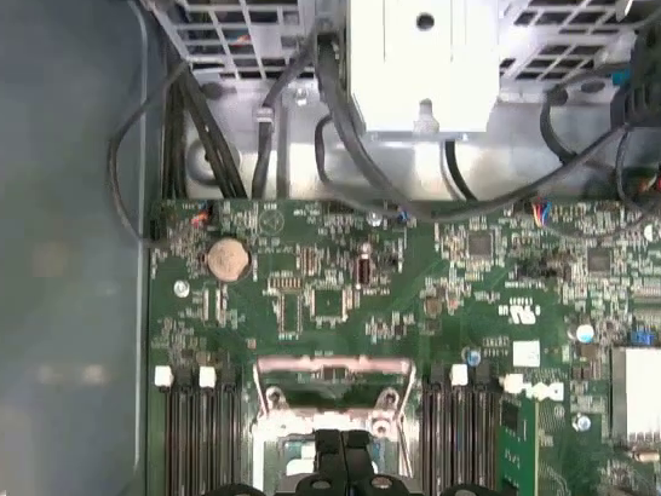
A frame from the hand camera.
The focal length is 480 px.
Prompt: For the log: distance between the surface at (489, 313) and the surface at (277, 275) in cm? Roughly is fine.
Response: Roughly 10 cm.

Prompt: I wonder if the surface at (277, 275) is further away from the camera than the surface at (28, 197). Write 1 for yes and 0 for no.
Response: 1

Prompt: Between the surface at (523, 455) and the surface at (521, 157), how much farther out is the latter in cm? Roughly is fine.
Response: Roughly 5 cm.

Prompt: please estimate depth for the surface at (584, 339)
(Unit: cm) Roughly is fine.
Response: Roughly 23 cm.

